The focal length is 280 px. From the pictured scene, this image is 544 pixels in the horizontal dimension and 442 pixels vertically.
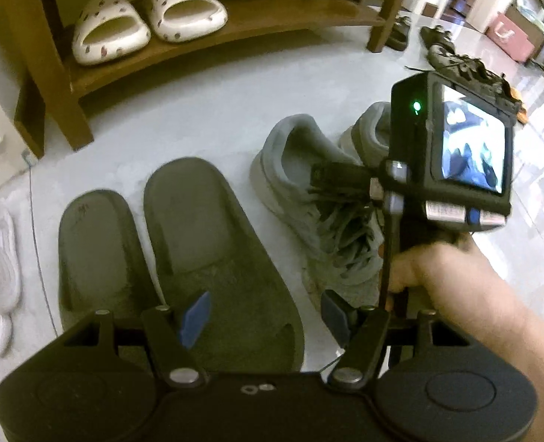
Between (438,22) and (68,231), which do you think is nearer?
(68,231)

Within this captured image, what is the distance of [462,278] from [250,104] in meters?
0.370

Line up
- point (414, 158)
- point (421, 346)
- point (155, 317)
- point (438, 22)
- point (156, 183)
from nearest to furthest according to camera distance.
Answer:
point (421, 346), point (155, 317), point (414, 158), point (156, 183), point (438, 22)

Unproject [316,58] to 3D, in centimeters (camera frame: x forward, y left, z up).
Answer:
(49.2, -9.2, 33.0)

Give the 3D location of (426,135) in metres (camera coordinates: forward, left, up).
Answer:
(0.123, -0.080, 0.045)

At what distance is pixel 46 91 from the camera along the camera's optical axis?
0.223 metres

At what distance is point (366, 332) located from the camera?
8.0 cm

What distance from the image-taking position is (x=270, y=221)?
312 mm

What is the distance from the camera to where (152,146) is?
0.342 metres

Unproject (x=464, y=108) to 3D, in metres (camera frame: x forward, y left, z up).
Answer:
(0.119, -0.107, 0.064)

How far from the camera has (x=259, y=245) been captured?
0.266 metres

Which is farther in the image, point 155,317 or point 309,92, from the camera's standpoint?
point 309,92

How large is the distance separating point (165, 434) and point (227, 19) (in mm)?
478

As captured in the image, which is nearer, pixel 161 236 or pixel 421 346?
pixel 421 346

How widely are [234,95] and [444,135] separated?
354mm

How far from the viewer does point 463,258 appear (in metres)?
0.130

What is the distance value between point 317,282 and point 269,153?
0.132 meters

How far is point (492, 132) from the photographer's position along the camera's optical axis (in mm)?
120

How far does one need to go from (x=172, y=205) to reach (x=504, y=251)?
515mm

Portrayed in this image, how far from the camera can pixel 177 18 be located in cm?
28.7

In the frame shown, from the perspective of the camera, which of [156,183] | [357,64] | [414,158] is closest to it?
[414,158]

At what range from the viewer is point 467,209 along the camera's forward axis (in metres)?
0.128

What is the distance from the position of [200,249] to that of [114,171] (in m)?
0.179
